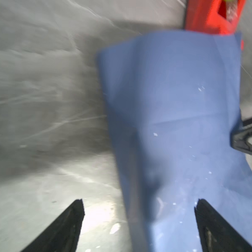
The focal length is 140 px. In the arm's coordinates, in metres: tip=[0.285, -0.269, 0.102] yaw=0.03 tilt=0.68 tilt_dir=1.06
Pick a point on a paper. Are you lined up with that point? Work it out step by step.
Paper: at (170, 98)
Spot straight below the gripper: (111, 177)
Gap right in the picture ≈ 0.034 m
Gap up in the picture ≈ 0.077 m
Picture right, in the arm's axes = (cos(yaw), sin(yaw)) = (cos(0.03), sin(0.03)) = (1.000, 0.030)
Picture up, in the arm's axes = (-sin(yaw), cos(yaw)) = (-0.030, 1.000)
Move = gap right × picture right + gap up × picture up = 0.034 × (1.000, 0.030) + 0.077 × (-0.030, 1.000) = (0.032, 0.078) m
Target = tip + move = (0.285, -0.269) + (0.032, 0.078) = (0.317, -0.191) m
Length of the move = √(0.032² + 0.078²) = 0.084 m
Lined up (within 0.02 m)? 0.084 ≥ 0.02, so no
